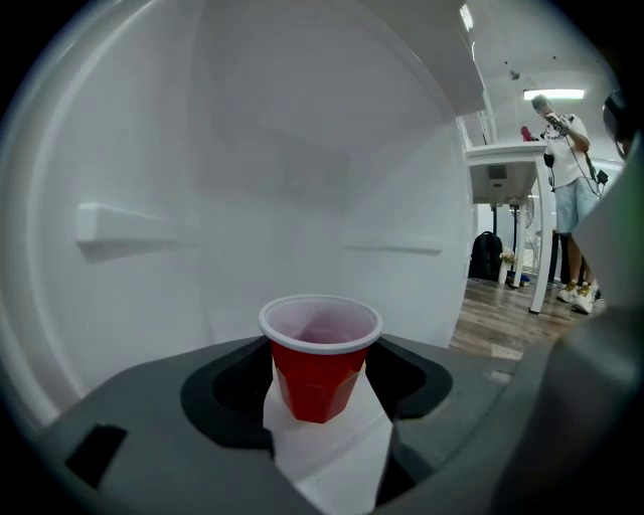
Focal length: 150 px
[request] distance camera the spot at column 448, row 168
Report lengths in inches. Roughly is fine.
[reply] 4 inches
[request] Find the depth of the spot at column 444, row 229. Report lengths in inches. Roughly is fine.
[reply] 5 inches
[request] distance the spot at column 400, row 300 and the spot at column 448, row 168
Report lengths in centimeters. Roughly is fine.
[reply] 15 centimeters
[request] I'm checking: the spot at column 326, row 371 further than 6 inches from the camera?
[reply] no
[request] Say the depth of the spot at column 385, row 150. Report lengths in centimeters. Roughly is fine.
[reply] 16 centimeters
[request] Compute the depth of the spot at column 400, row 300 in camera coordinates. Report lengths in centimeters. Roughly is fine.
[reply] 16 centimeters
